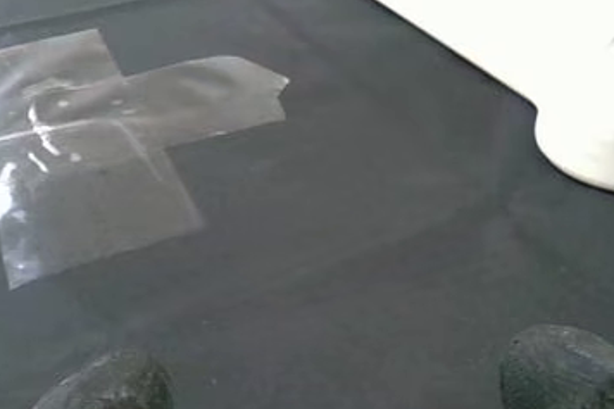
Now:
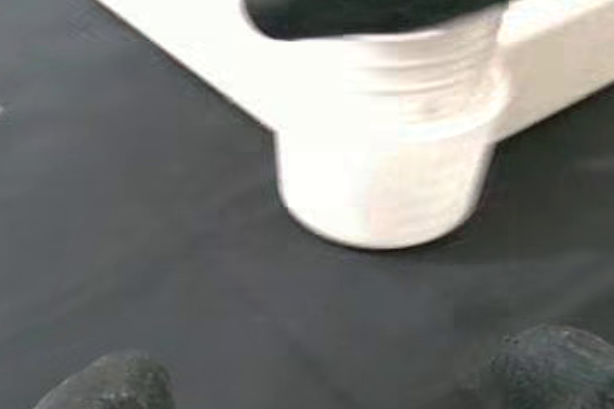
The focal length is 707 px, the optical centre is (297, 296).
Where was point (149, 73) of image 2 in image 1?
[415, 56]
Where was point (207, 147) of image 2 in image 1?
[483, 124]
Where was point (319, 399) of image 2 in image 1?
out of view
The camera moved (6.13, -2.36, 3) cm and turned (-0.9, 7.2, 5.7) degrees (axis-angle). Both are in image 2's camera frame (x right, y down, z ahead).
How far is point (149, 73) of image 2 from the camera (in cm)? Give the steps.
In image 1: (415, 56)
Lens distortion: small
With the camera's turn undone = (415, 56) rotated by (0.9, -7.2, -5.7) degrees = (301, 40)
Shift in x = 301 − 149 = 152 px
Pixels from centre = 301 − 297 = 4 px
Depth = (focal length × move right − pixels from centre × move ahead) ÷ shift = (707 × 6.13 − 4 × 3) ÷ 152 = (4333.91 − 12) ÷ 152 = 4321.91 ÷ 152 = 28.4 cm
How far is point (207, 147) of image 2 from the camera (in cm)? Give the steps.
In image 1: (483, 124)
Lens distortion: small
With the camera's turn undone = (483, 124) rotated by (0.9, -7.2, -5.7) degrees = (373, 103)
Shift in x = 373 − 207 = 166 px
Pixels from centre = 373 − 297 = 76 px
Depth = (focal length × move right − pixels from centre × move ahead) ÷ shift = (707 × 6.13 − 76 × 3) ÷ 166 = (4333.91 − 228) ÷ 166 = 4105.91 ÷ 166 = 24.7 cm
